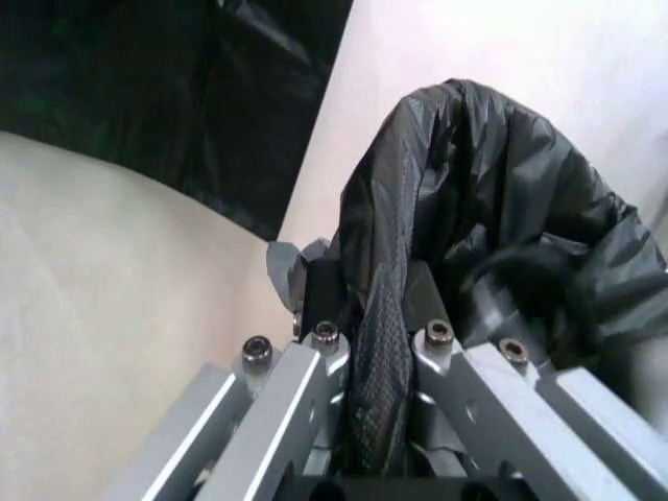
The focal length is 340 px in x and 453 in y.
(1) Please tell me the depth of the surface at x=294, y=135 as seen from the camera. Measure in centimeters. Format: JSON
Solution: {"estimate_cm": 26.1}
(2) From the camera's viewpoint, is the surface at x=591, y=114 closer in than the surface at x=235, y=415? Format: JSON
Solution: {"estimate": false}
(3) For this image, determine the depth of the surface at x=183, y=479. Measure in centimeters. Format: JSON
Solution: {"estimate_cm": 6.4}
(4) Need depth of the surface at x=152, y=93 from the camera. Measure in centimeters. Format: JSON
Solution: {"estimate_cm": 21.6}
(5) From the camera, how far is the surface at x=120, y=443 (centimeters)? Format: JSON
Solution: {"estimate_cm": 36.3}
(6) how far away is the surface at x=152, y=116 from the camera in this shot
Measure in centimeters. Format: JSON
Solution: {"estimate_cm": 22.2}
